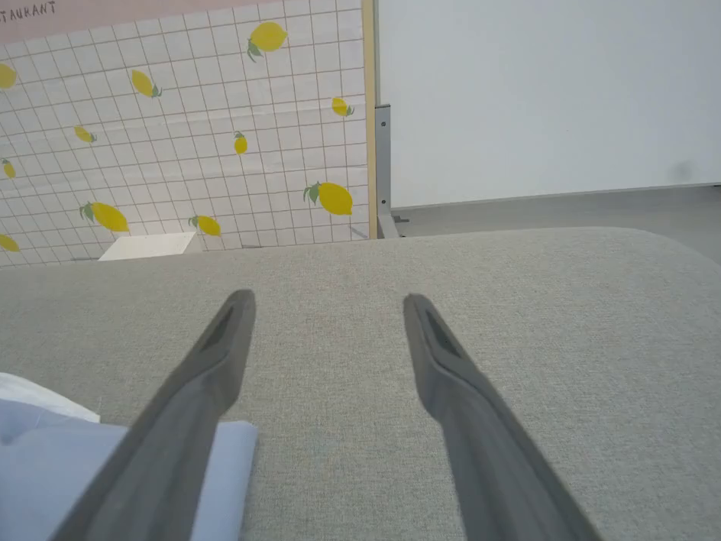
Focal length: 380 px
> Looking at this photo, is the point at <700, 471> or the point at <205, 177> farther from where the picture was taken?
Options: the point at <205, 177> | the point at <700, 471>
the point at <205, 177>
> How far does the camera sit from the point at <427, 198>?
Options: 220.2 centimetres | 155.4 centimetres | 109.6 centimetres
109.6 centimetres
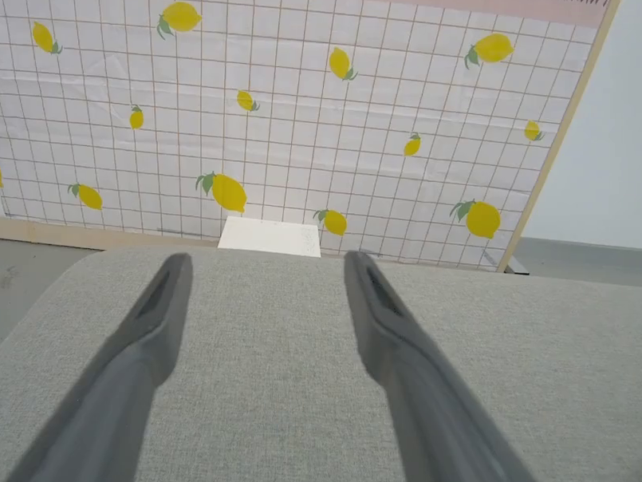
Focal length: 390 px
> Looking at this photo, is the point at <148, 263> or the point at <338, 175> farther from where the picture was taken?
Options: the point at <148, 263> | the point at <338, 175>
the point at <338, 175>
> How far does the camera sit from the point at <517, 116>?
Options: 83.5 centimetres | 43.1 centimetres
83.5 centimetres
